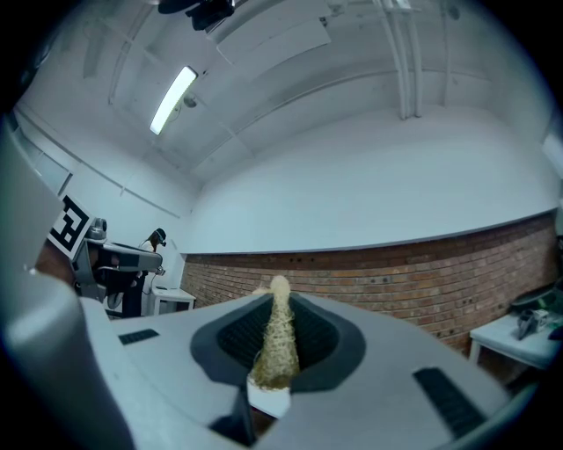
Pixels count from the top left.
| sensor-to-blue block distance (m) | can't see any blue block |
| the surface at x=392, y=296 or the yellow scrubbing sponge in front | yellow scrubbing sponge |
